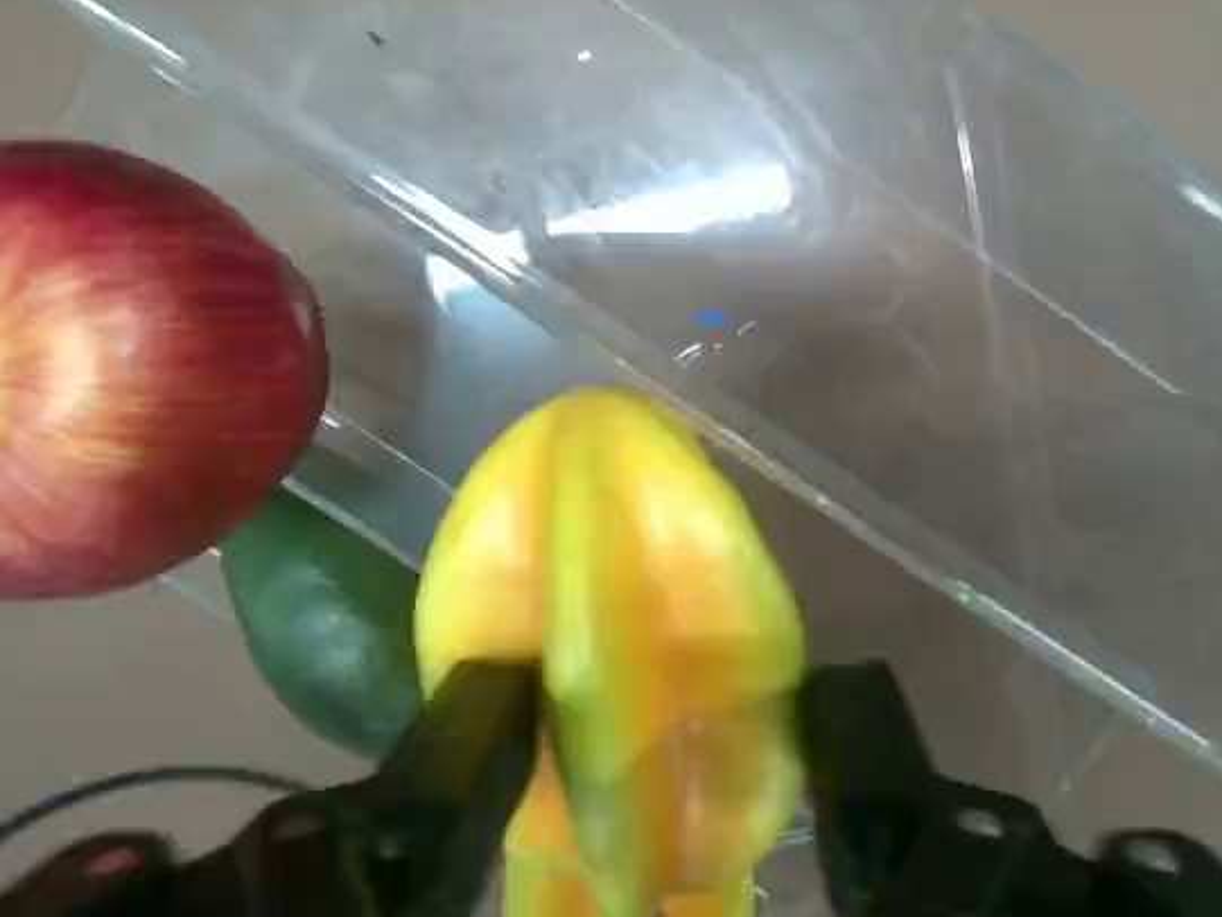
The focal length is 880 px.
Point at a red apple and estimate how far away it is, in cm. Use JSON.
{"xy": [163, 344], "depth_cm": 13.8}
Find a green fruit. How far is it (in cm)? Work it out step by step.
Location: (324, 601)
Endpoints: (275, 695), (374, 546)
Apparent span = √((374 - 275)² + (695 - 546)²) = 179 px
Actual span ≈ 4.7 cm
Distance = focal length · actual span / apparent span = 880 · 4.7 / 179 = 23.1 cm
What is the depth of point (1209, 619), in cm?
30.3
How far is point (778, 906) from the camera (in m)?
0.326
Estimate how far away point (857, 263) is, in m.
0.284
